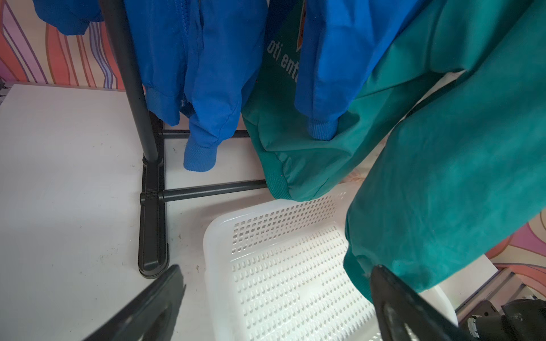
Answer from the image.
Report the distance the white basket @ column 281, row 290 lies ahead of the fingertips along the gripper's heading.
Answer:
~14.6 cm
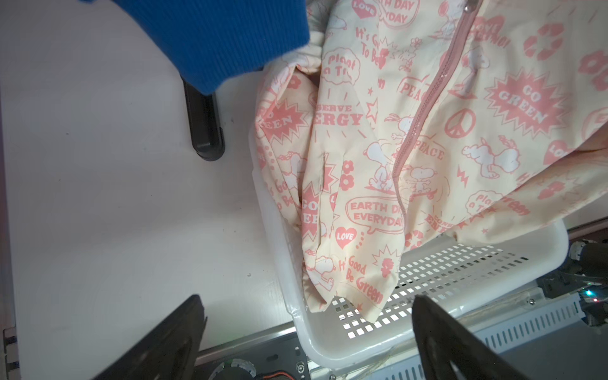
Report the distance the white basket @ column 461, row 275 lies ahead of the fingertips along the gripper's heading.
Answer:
~12.7 cm
